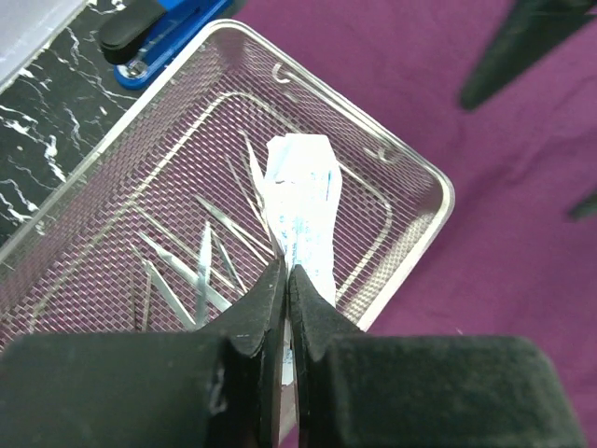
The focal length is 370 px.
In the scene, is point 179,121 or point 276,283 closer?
point 276,283

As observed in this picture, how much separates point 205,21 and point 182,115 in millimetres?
103

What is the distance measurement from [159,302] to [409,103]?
31.1 centimetres

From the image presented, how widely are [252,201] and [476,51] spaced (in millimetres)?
282

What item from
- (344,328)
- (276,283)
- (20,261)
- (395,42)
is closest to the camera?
(344,328)

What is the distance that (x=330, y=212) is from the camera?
0.496 ft

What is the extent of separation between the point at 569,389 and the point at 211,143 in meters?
0.413

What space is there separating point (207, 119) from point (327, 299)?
0.260m

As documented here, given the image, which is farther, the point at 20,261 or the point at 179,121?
the point at 179,121

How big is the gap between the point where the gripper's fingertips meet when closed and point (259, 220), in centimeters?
19.8

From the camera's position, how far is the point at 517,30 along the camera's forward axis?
0.487 feet

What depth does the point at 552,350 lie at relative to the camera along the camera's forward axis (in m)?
0.346

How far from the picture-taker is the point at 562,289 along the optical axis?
35.3 centimetres

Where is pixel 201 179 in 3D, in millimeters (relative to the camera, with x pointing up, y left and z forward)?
(44, 85, 347)

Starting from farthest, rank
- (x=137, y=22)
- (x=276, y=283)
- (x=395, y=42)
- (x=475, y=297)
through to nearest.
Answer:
(x=395, y=42), (x=475, y=297), (x=137, y=22), (x=276, y=283)

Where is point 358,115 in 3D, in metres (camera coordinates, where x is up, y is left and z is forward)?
(0.089, -0.054, 0.292)

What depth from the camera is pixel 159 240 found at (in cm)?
33.8

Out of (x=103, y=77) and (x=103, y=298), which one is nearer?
(x=103, y=298)

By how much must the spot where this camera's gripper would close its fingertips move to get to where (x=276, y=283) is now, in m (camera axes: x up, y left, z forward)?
(0.001, 0.003, -0.032)

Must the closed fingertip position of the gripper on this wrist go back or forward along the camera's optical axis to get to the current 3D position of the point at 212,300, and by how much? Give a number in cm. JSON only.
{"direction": "forward", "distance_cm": 18.1}

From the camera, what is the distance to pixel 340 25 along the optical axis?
377 millimetres

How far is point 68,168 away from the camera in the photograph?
349 mm

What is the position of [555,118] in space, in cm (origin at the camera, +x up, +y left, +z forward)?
(11.2, -27.3, 37.4)

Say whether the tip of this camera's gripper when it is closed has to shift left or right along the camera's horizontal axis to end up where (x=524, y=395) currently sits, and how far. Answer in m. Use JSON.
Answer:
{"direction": "right", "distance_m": 0.021}

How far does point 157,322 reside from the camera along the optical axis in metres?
0.328

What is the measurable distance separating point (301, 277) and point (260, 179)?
0.755ft

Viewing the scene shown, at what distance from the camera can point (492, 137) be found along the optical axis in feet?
1.206
